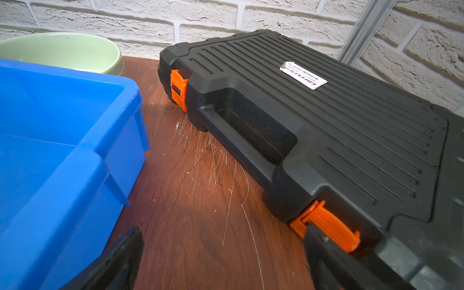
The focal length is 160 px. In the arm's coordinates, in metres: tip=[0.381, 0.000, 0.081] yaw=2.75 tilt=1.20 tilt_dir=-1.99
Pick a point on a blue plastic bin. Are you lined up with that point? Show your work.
Blue plastic bin: at (46, 114)
Spot straight below the gripper: (214, 258)
Error right in the picture ≈ -0.181 m
Error up in the picture ≈ 0.109 m
Picture right, in the arm's axes = (cos(yaw), sin(yaw)) = (cos(2.75), sin(2.75)) = (-0.924, 0.382)
Picture up, in the arm's axes = (-sin(yaw), cos(yaw)) = (-0.382, -0.924)
Move = error right × picture right + error up × picture up = -0.181 × (-0.924, 0.382) + 0.109 × (-0.382, -0.924) = (0.126, -0.170) m
Goal = tip + move = (0.381, 0.000) + (0.126, -0.170) = (0.507, -0.170) m
Distance to move = √(0.126² + (-0.170)²) = 0.212 m
Lined up (within 0.02 m)? 0.212 ≥ 0.02, so no
